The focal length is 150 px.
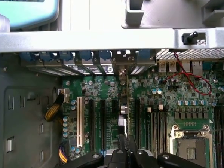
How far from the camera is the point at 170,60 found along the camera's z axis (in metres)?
0.241

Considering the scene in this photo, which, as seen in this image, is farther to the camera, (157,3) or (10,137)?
(157,3)

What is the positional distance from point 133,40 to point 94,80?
0.163m

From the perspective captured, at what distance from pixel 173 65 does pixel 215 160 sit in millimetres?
187

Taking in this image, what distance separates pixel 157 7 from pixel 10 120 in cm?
30.5

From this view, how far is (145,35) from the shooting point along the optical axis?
120mm

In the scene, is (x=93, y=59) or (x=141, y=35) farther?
(x=93, y=59)

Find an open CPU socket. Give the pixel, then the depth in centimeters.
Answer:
[190, 146], 25.8 centimeters

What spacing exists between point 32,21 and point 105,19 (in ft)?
0.436

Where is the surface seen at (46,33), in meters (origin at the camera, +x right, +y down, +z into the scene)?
(-0.054, -0.042, 0.122)

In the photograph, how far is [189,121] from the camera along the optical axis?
26.2cm

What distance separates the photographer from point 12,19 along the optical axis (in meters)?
0.261

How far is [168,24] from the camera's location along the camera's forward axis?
0.287 metres

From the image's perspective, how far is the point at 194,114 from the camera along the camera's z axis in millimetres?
256

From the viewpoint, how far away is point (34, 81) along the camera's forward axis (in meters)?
0.195

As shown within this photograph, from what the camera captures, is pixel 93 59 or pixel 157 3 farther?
pixel 157 3

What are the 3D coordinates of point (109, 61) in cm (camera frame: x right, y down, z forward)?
(-0.3, -2.5, 16.6)

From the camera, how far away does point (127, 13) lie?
10.11 inches

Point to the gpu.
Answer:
(123,105)
